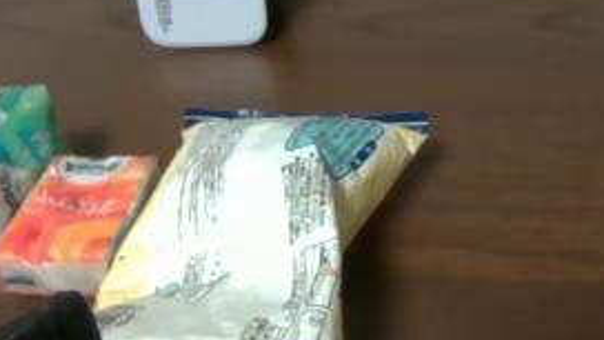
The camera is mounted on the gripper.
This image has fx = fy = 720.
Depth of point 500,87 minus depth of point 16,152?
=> By about 2.3 inches.
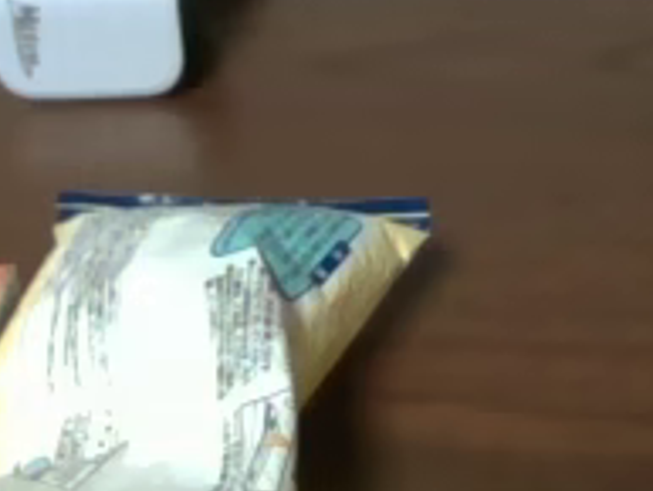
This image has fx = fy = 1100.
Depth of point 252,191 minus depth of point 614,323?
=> By about 3.4 inches.
